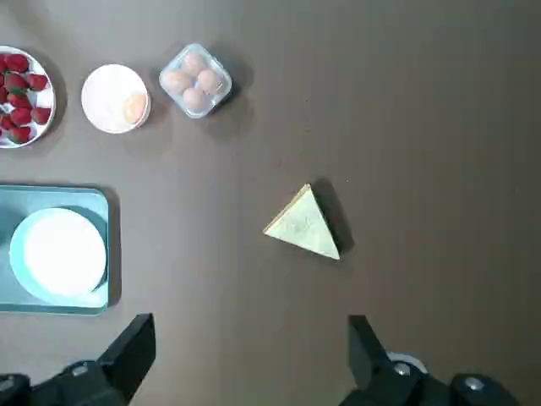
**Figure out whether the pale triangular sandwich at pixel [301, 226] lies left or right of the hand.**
right

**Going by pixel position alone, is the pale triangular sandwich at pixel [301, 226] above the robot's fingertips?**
yes

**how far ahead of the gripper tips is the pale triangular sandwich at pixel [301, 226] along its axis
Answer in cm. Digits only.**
42

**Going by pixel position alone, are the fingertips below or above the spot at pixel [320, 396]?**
above

